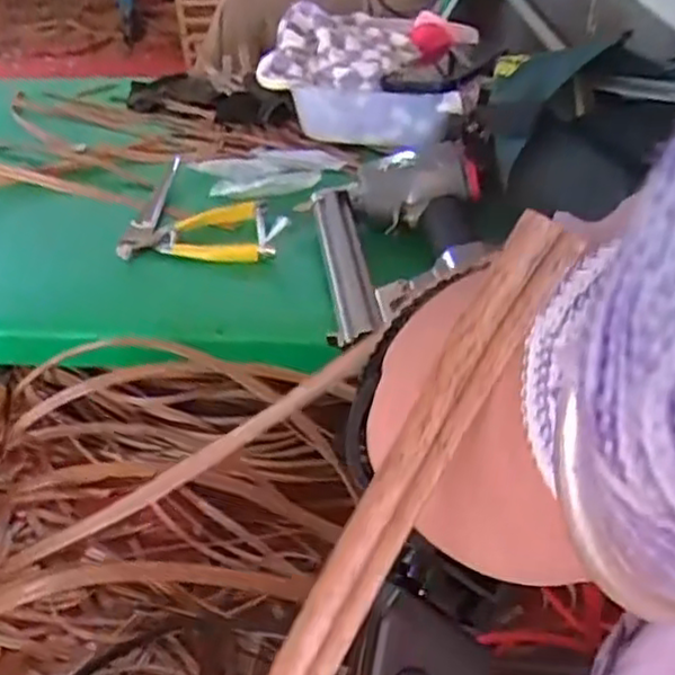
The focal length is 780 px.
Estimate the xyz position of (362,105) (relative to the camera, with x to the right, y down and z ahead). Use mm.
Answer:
(23, -220, 744)

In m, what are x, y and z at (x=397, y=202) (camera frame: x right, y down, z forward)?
(0.050, -0.114, 0.661)

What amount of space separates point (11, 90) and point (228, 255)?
1.660 ft

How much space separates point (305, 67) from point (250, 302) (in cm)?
24.7

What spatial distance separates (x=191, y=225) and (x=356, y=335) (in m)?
0.228

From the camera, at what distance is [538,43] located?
3.644 feet

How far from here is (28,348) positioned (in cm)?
62.5

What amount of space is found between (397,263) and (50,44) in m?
1.964

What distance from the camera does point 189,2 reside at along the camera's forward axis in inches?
55.59

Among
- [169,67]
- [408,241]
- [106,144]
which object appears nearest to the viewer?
[408,241]

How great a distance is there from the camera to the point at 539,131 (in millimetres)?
601

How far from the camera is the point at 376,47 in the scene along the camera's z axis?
2.498 ft

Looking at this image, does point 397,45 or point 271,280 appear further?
point 397,45

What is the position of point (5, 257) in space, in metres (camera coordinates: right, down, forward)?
(-0.307, -0.074, 0.714)

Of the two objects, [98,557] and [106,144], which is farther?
[98,557]

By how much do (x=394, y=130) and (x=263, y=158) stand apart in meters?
0.133

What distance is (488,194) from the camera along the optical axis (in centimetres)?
67.5

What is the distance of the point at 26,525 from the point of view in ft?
3.406

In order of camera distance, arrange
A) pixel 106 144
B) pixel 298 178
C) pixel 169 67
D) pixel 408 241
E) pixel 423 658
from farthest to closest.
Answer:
pixel 169 67 > pixel 106 144 > pixel 298 178 > pixel 408 241 > pixel 423 658

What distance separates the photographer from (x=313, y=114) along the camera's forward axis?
2.643ft

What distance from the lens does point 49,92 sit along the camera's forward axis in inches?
37.83

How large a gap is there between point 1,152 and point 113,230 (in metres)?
0.210

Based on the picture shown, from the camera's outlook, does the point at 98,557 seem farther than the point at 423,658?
Yes
